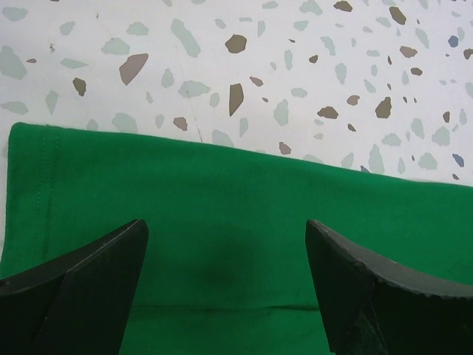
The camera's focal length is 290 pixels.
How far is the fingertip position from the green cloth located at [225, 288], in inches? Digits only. 2.2
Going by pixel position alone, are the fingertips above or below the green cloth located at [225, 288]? above
